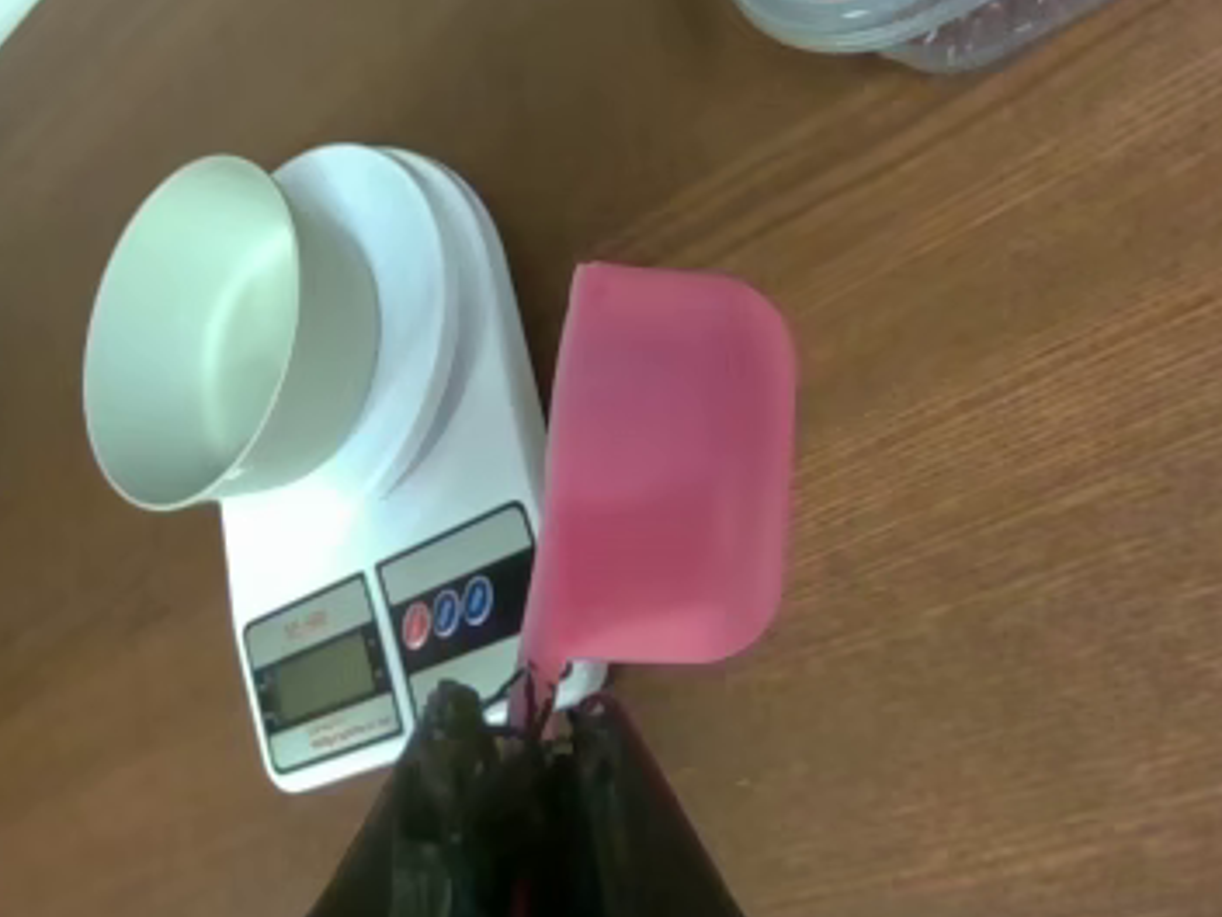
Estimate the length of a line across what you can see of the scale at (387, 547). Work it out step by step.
Physical span ≈ 21.0 cm
Edges: (381, 151), (381, 765)
Span in pixels = 765 - 151 = 614 px
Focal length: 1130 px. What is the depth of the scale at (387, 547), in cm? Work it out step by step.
Depth = focal length · physical span / span in pixels = 1130 · 21.0 / 614 = 38.6 cm
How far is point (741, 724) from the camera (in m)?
0.314
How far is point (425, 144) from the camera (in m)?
0.445
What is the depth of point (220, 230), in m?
0.412
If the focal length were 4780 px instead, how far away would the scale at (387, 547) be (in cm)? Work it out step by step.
Depth = focal length · physical span / span in pixels = 4780 · 21.0 / 614 = 163.5 cm
